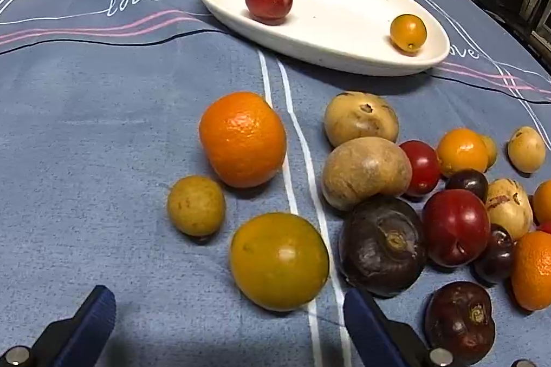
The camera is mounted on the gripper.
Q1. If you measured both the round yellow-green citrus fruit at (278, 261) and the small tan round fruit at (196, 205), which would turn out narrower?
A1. The small tan round fruit

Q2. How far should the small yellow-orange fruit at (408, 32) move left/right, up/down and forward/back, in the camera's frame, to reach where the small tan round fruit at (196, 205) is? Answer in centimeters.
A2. 17.7 centimetres left, 15.4 centimetres down and 10.6 centimetres back

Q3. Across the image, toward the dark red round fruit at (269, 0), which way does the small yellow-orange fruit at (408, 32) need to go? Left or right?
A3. Left

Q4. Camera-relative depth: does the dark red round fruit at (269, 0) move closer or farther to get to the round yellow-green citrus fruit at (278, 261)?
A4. Closer

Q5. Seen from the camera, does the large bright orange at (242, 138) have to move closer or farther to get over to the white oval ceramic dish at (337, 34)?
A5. Farther

